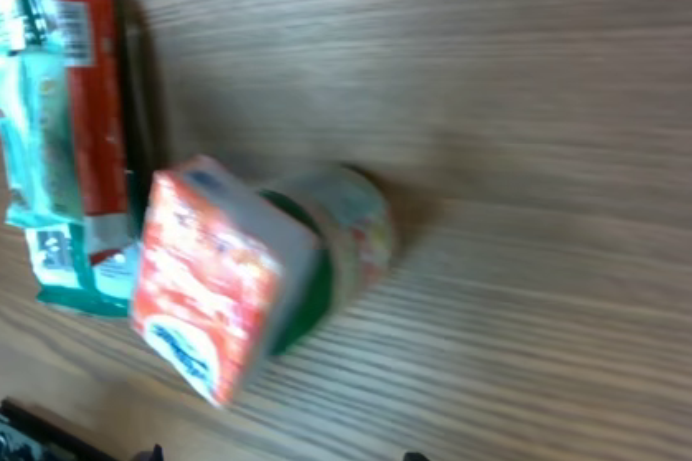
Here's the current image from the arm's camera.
Confirm or deny: the packet near column 228, row 255 is wider than 3 cm. Answer in JSON. -> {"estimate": true}
Can you tell how far the packet near column 228, row 255 is from the camera in cm? Answer in JSON. -> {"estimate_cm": 16.2}
How much is the distance from the packet near column 228, row 255 to the red bar wrapper near column 111, row 199 in cm? Answer in JSON. -> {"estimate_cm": 18.2}
